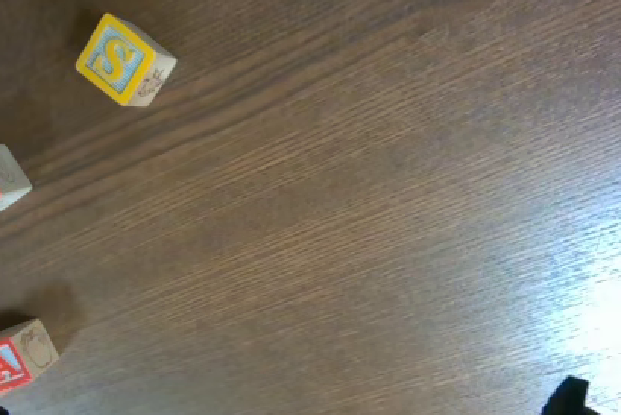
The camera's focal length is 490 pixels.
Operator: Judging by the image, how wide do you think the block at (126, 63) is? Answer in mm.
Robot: ~39 mm
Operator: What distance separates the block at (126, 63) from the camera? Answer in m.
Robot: ~0.229 m
